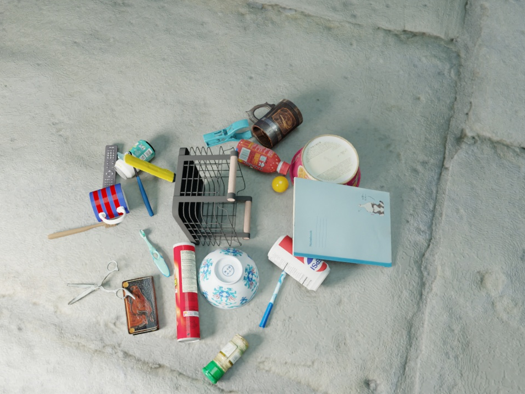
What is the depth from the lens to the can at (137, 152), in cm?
126.5
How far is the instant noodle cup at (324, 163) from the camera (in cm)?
123.4
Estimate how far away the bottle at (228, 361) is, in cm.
107.6
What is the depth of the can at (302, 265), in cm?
114.1
